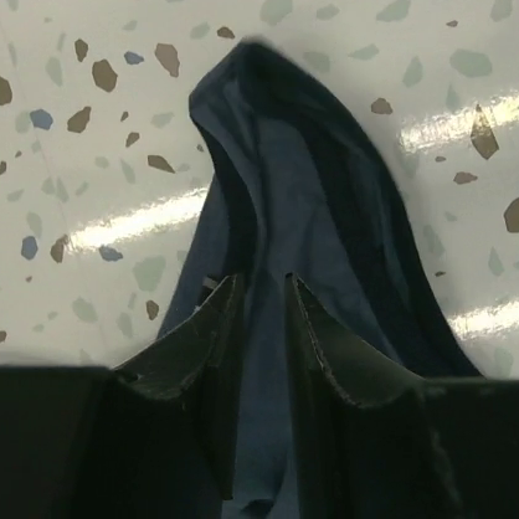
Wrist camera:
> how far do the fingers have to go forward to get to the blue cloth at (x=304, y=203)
Roughly 9.9cm.
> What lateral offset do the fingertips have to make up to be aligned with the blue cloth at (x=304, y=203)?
Something like 2.2cm right.
